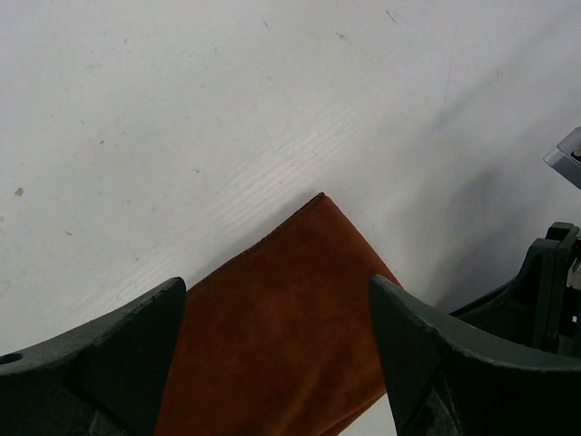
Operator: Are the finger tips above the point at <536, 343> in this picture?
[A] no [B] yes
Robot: [B] yes
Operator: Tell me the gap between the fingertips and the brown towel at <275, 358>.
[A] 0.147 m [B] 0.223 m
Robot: [A] 0.147 m
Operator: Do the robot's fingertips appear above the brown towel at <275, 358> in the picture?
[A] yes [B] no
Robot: [A] yes
